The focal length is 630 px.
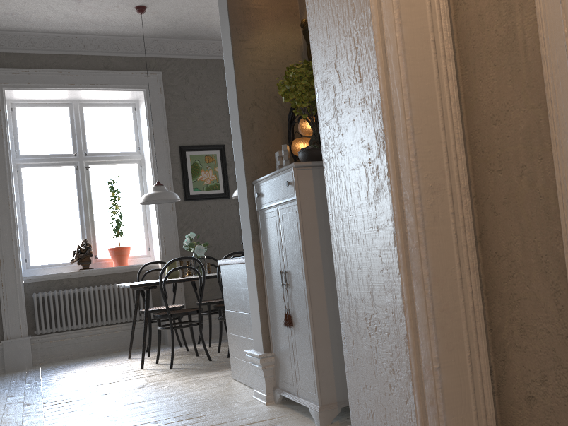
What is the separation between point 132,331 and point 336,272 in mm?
4666

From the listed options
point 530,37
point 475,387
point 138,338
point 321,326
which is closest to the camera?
point 530,37

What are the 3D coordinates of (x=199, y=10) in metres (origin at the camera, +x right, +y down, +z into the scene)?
(-0.82, -1.98, 6.26)

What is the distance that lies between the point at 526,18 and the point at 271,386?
270 cm

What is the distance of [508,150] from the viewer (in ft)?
4.87

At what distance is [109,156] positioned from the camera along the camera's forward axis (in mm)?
7103

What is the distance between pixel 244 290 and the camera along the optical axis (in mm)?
4048

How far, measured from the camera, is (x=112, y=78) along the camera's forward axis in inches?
268

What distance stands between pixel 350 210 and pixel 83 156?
582 cm

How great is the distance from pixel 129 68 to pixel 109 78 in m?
0.26

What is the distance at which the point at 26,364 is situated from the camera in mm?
6205

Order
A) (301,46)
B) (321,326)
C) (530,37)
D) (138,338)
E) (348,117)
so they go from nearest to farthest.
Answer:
(530,37)
(348,117)
(321,326)
(301,46)
(138,338)

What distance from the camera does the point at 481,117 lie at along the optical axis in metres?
1.57

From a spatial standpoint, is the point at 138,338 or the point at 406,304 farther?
the point at 138,338

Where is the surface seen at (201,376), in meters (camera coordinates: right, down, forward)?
(-0.61, 1.22, 4.69)

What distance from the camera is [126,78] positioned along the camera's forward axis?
6.86m

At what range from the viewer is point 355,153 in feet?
5.49

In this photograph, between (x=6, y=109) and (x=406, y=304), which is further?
(x=6, y=109)

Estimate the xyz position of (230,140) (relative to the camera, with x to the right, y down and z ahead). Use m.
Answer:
(-0.61, -0.82, 7.24)

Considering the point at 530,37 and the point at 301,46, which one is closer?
the point at 530,37

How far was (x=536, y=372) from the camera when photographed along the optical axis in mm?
1442

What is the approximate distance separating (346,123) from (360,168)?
0.14m

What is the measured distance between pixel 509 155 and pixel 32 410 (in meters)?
3.79
